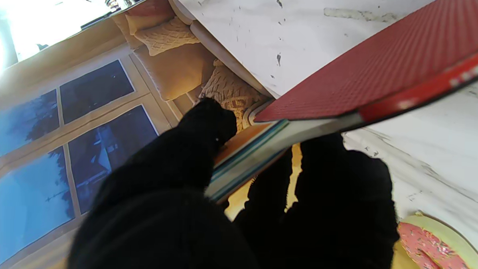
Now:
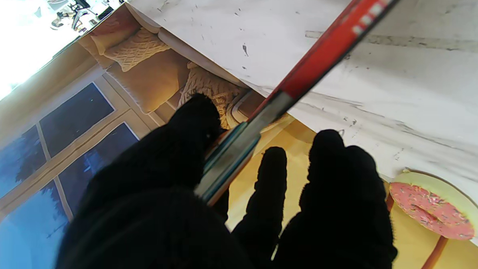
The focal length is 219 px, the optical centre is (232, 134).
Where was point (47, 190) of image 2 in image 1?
[54, 155]
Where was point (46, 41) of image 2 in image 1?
[78, 10]
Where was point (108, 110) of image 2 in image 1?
[128, 90]
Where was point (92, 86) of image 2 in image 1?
[117, 63]
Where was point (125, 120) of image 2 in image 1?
[143, 103]
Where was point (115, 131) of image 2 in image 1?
[131, 111]
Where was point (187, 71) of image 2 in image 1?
[212, 68]
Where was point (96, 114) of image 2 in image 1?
[116, 91]
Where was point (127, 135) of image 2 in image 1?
[142, 118]
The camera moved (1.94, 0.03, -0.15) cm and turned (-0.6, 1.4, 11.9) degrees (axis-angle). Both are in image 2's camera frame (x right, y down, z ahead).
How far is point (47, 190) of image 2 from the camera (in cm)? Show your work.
Match in image 1: (54, 155)
Lens distortion: small
With the camera's turn undone = (54, 155) rotated by (0.6, -1.4, -11.9) degrees = (53, 191)
Parallax in x = 53 - 47 = 6 px, too small to triangulate
Depth ≈ 54.9 cm
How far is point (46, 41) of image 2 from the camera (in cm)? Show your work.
Match in image 1: (78, 10)
Lens distortion: small
With the camera's turn undone = (78, 10) rotated by (0.6, -1.4, -11.9) degrees = (46, 40)
Parallax in y = 40 - 41 = -1 px, too small to triangulate
Depth ≈ 343.7 cm
